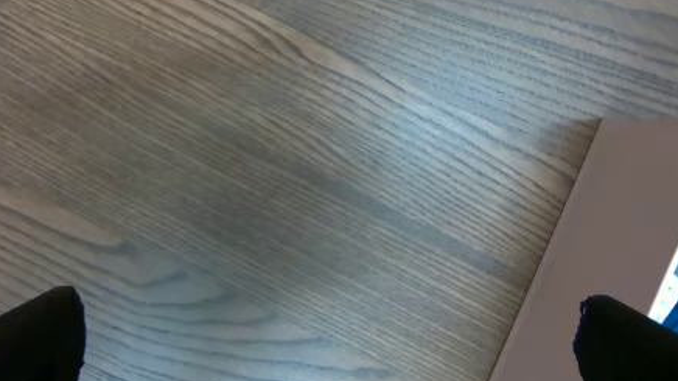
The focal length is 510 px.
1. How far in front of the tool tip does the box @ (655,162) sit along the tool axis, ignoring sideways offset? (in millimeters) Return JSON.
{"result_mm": 140}
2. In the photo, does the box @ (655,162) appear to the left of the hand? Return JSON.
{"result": false}
